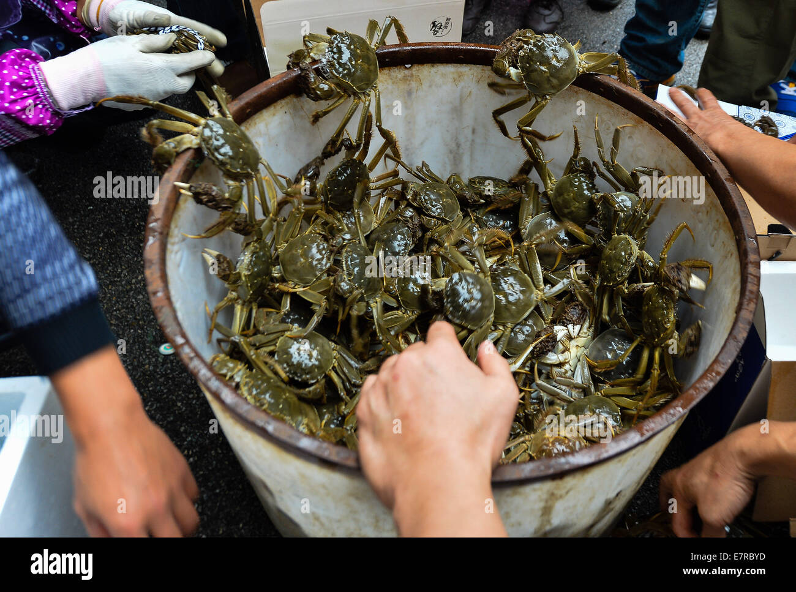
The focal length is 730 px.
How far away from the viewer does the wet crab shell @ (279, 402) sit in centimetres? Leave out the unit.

62.6

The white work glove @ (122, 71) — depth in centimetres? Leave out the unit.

82.3

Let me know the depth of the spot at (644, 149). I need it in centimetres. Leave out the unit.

73.7

